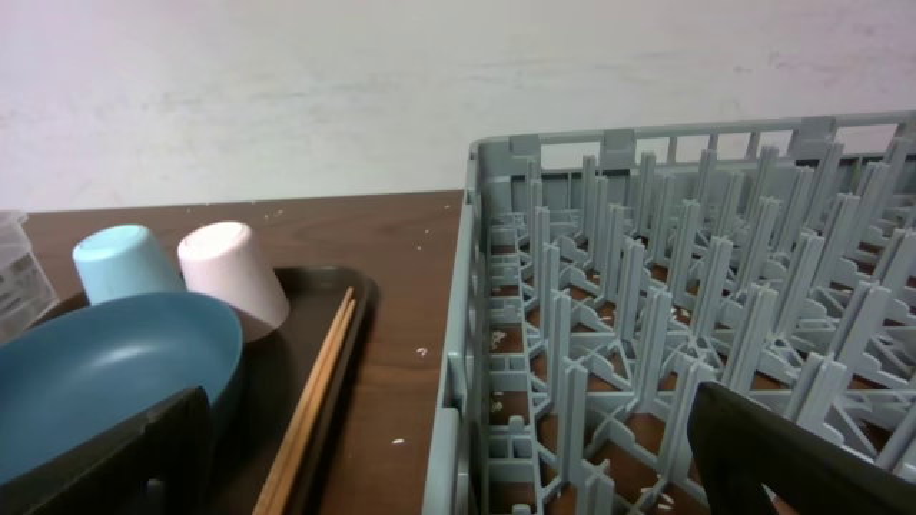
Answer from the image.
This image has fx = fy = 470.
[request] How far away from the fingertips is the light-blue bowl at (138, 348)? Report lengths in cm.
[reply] about 36.4 cm
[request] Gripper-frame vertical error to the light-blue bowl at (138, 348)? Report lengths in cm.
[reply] down by 14.4 cm
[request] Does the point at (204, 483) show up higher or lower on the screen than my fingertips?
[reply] lower
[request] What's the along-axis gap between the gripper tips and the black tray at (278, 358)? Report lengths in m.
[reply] about 0.221 m
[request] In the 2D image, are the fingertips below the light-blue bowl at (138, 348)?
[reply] yes
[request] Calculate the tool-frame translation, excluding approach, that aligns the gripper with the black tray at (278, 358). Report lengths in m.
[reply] left by 0.137 m / down by 0.150 m
